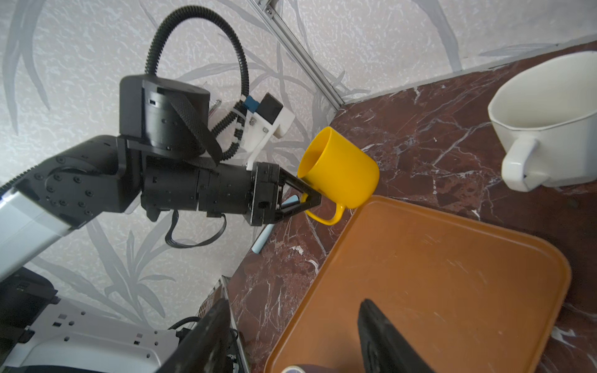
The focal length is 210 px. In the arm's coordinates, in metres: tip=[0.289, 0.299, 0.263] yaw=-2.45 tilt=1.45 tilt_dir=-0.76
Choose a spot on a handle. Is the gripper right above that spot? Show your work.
Handle: at (525, 144)
Where the gripper would land: below the picture
Error right in the picture ~ 0.167 m
Error up in the picture ~ 0.131 m
Picture right, in the arm's axes = (cos(yaw), sin(yaw)) = (cos(-2.45), sin(-2.45)) = (-0.770, -0.638)
Picture up, in the arm's axes = (-sin(yaw), cos(yaw)) = (0.638, -0.770)
Move = error right * picture right + error up * picture up = 0.167 * (-0.770, -0.638) + 0.131 * (0.638, -0.770) = (-0.045, -0.207) m
New position = tip + move = (0.289, 0.299) + (-0.045, -0.207) = (0.244, 0.092) m
Length of the move = sqrt((-0.045)**2 + (-0.207)**2) = 0.212 m
Lined up (within 0.02 m)? 0.212 >= 0.02, so no
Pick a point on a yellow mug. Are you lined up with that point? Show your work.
Yellow mug: at (336, 168)
Where the gripper would land: below the picture
Error right in the picture ~ 0.013 m
Error up in the picture ~ 0.185 m
Picture right, in the arm's axes = (cos(yaw), sin(yaw)) = (cos(-2.45), sin(-2.45)) = (-0.770, -0.638)
Picture up, in the arm's axes = (-sin(yaw), cos(yaw)) = (0.638, -0.770)
Move = error right * picture right + error up * picture up = 0.013 * (-0.770, -0.638) + 0.185 * (0.638, -0.770) = (0.108, -0.151) m
New position = tip + move = (0.289, 0.299) + (0.108, -0.151) = (0.397, 0.148) m
Length of the move = sqrt(0.108**2 + (-0.151)**2) = 0.186 m
Lined up (within 0.02 m)? 0.186 >= 0.02, so no
